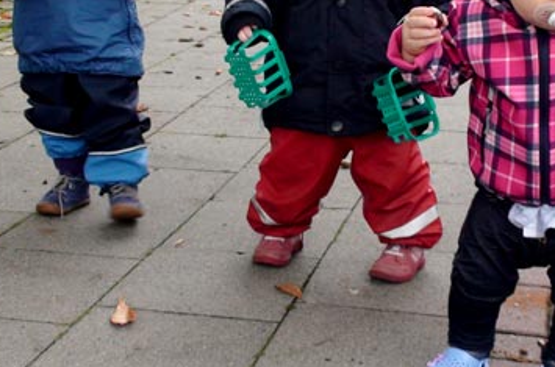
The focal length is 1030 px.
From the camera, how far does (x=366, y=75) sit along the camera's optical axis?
10.7ft

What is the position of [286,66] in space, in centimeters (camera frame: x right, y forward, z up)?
(3, 330, 38)

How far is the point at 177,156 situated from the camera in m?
4.83

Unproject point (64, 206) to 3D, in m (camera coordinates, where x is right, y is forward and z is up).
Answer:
(-0.84, 4.14, -0.09)

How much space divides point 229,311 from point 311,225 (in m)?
0.77

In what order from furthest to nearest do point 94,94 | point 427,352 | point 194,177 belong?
point 194,177 > point 94,94 > point 427,352

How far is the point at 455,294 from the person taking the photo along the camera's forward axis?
9.03 ft

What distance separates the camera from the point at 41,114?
3968 millimetres

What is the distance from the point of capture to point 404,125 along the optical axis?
3116 mm

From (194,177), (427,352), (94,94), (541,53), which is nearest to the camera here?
(541,53)

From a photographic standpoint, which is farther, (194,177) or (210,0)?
(210,0)

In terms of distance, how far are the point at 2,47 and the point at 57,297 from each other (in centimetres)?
407

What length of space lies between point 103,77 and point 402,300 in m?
1.40

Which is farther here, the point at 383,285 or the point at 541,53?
the point at 383,285

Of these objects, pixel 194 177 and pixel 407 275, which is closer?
pixel 407 275

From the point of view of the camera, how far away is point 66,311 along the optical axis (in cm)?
330

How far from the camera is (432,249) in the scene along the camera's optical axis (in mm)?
3701

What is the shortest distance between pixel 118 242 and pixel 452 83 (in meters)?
1.68

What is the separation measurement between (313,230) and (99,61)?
1.02 metres

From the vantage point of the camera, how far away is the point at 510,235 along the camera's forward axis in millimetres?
2627

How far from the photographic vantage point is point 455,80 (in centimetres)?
262

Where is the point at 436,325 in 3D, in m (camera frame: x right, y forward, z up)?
(0.49, 3.17, -0.44)

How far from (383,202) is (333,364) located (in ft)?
2.42
